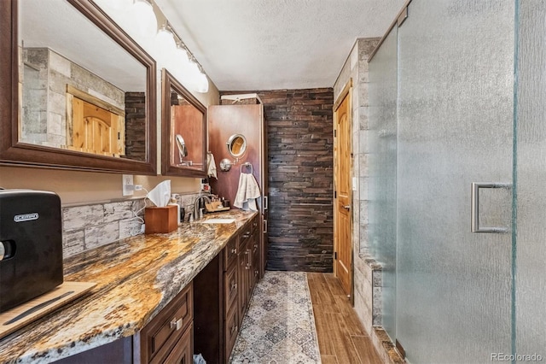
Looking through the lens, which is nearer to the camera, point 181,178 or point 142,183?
point 142,183

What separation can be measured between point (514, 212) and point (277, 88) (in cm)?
287

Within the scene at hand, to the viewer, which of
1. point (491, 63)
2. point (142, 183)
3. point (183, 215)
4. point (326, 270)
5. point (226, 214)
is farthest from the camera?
point (326, 270)

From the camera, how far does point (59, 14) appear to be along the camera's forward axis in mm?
951

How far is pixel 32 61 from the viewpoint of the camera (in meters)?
0.84

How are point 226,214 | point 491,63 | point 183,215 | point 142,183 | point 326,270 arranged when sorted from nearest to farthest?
point 491,63
point 142,183
point 183,215
point 226,214
point 326,270

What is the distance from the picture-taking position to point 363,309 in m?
2.02

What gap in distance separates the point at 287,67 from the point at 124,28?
168cm

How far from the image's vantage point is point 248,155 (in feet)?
9.33

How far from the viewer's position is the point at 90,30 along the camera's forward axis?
3.60 feet

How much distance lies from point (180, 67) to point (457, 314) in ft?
7.42

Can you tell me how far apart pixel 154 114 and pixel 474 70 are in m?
1.63

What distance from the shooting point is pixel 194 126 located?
2309mm

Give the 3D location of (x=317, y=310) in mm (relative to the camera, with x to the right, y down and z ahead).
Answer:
(410, 1174, 2268)

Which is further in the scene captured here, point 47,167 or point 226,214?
point 226,214

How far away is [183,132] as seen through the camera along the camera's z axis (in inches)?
81.7

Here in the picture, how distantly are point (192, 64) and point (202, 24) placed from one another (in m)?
0.31

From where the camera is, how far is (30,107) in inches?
32.8

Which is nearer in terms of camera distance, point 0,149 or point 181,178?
point 0,149

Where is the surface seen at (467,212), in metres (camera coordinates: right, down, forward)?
(0.75, 0.12, 0.96)

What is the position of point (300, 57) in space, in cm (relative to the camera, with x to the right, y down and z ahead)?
(27, -123, 245)

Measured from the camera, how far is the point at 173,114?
1.87 meters

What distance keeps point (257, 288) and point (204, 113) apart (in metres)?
1.96
